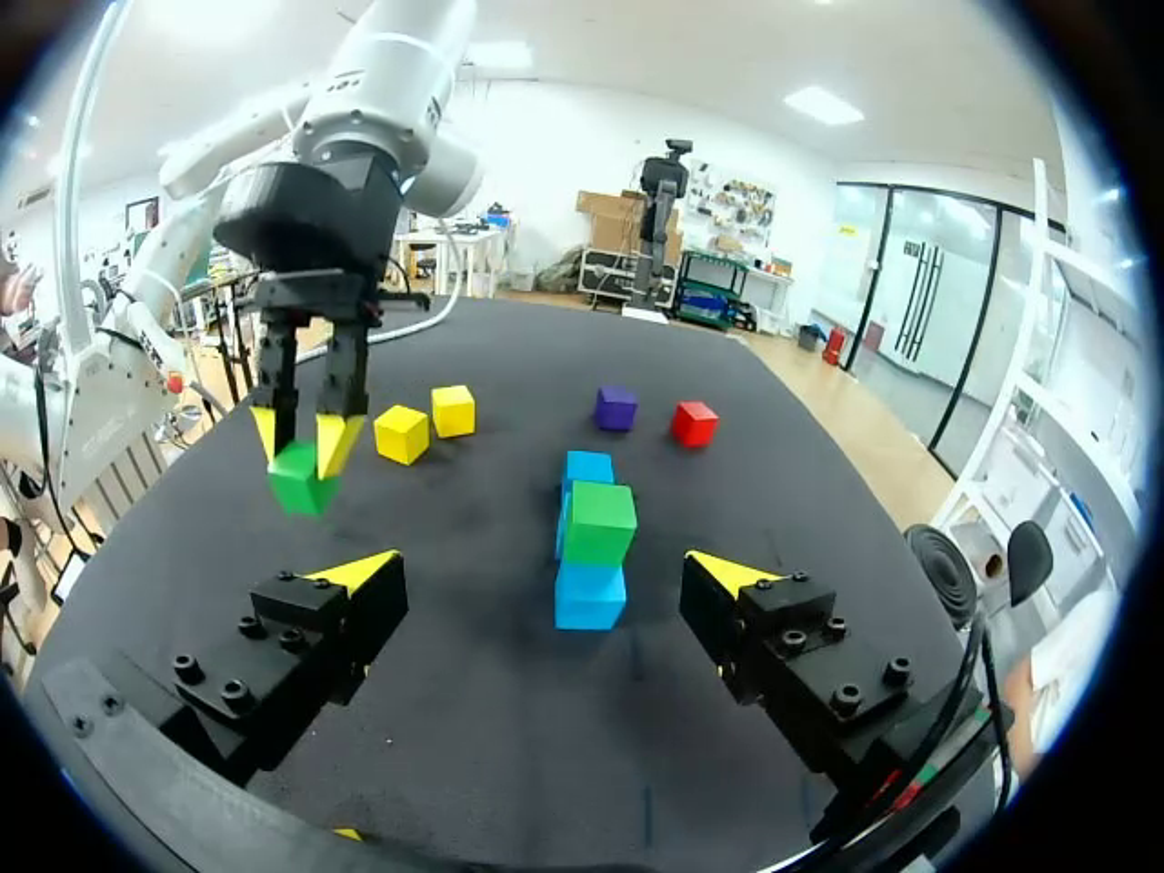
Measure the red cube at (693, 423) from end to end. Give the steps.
Physical size ≈ 4.4 cm
Endpoints: (682, 447), (703, 404)
Size in the image = √((703 − 682)² + (447 − 404)²) = 48 px
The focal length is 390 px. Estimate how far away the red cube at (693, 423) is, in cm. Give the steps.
Depth = focal length × physical size ÷ size in the image = 390 × 4.4 ÷ 48 = 35.8 cm
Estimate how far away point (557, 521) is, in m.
0.24
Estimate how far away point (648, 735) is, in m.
0.13
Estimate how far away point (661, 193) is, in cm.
208.7
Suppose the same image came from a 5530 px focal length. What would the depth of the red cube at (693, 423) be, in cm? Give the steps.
Depth = focal length × physical size ÷ size in the image = 5530 × 4.4 ÷ 48 = 506.9 cm
